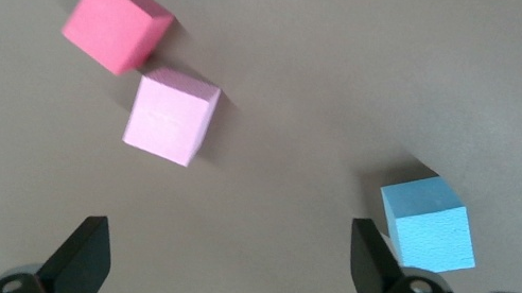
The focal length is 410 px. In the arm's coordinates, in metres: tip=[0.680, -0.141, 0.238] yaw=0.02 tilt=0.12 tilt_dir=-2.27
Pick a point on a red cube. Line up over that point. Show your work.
Red cube: at (116, 24)
Spot straight below the gripper: (264, 105)
Offset right in the image ≈ -0.118 m
Offset up in the image ≈ 0.082 m
Image right, in the arm's axes = (cos(yaw), sin(yaw)) = (cos(0.02), sin(0.02)) = (1.000, 0.020)
Image up, in the arm's axes = (-sin(yaw), cos(yaw)) = (-0.020, 1.000)
Move = offset right * image right + offset up * image up = -0.118 * (1.000, 0.020) + 0.082 * (-0.020, 1.000) = (-0.120, 0.080) m
Target = tip + move = (0.680, -0.141) + (-0.120, 0.080) = (0.560, -0.061) m
Length of the move = sqrt((-0.120)^2 + 0.080^2) = 0.144 m
Lined up to begin with (within 0.02 m)? 0.144 >= 0.02, so no
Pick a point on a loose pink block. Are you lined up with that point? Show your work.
Loose pink block: at (171, 116)
Spot straight below the gripper: (264, 105)
Offset right in the image ≈ -0.077 m
Offset up in the image ≈ 0.005 m (as if seen from straight overhead; perspective puts the point's pixel below the landing spot)
Image right, in the arm's axes = (cos(yaw), sin(yaw)) = (cos(0.02), sin(0.02)) = (1.000, 0.020)
Image up, in the arm's axes = (-sin(yaw), cos(yaw)) = (-0.020, 1.000)
Move = offset right * image right + offset up * image up = -0.077 * (1.000, 0.020) + 0.005 * (-0.020, 1.000) = (-0.077, 0.003) m
Target = tip + move = (0.680, -0.141) + (-0.077, 0.003) = (0.603, -0.138) m
Length of the move = sqrt((-0.077)^2 + 0.003^2) = 0.077 m
Lined up (within 0.02 m)? 0.077 >= 0.02, so no
